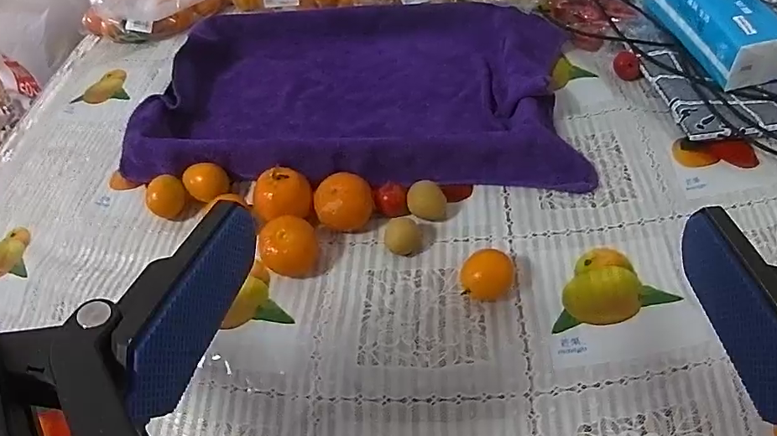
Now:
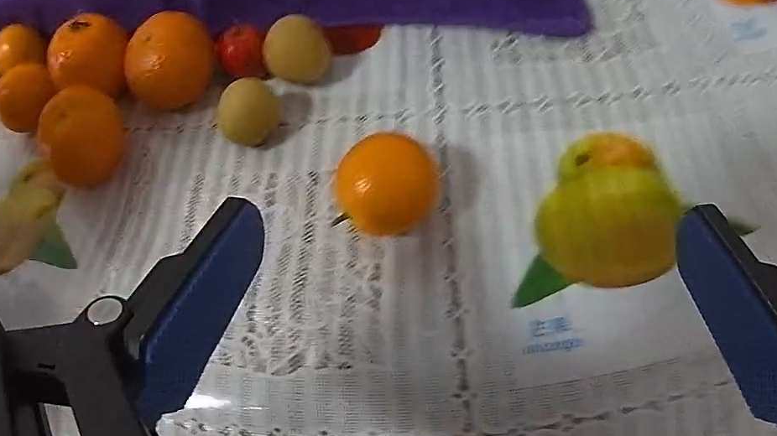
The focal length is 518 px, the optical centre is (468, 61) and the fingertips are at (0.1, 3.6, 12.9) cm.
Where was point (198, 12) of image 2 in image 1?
[360, 173]
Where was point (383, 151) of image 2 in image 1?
[486, 258]
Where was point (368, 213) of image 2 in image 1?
[478, 289]
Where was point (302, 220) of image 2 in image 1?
[437, 294]
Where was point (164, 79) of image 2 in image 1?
[346, 214]
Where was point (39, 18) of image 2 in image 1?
[227, 161]
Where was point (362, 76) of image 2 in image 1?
[464, 216]
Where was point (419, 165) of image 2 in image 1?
[505, 265]
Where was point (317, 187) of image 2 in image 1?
[444, 277]
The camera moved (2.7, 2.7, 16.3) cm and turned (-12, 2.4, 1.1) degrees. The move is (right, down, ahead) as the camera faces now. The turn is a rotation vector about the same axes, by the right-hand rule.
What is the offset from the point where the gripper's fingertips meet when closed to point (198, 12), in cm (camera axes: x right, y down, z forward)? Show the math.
Match in image 1: (360, 173)
Lens distortion: too large to triangulate
Depth by eye ≈ 21.4 cm
Right of the camera ≈ -12.4 cm
Down from the camera ≈ -2.2 cm
Offset = (right, down, depth) − fingertips = (-12.4, -2.2, 21.4) − (0.1, 3.6, 12.9) = (-12.5, -5.8, 8.5) cm
Would closing now pinch that exact spot? no
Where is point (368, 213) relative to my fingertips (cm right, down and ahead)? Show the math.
Match in image 1: (478, 289)
Lens distortion: too large to triangulate
Depth by eye ≈ 14.8 cm
Right of the camera ≈ -3.0 cm
Down from the camera ≈ 4.5 cm
Offset = (right, down, depth) − fingertips = (-3.0, 4.5, 14.8) − (0.1, 3.6, 12.9) = (-3.1, 0.9, 1.9) cm
Would closing now pinch that exact spot? no
